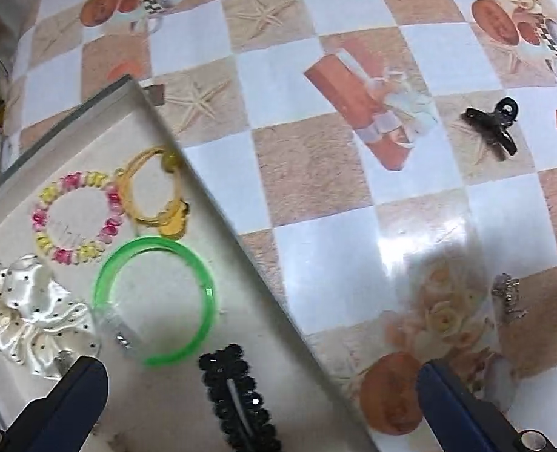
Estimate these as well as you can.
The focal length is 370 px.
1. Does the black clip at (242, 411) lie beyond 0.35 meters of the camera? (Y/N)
N
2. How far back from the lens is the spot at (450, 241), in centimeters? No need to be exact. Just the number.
22
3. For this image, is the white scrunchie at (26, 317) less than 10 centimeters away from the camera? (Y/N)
N
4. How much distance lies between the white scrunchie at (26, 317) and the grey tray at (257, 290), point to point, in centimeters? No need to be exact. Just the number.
14
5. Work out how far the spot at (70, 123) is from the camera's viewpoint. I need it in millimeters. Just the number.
218
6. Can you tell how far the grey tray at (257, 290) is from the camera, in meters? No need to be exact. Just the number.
0.22
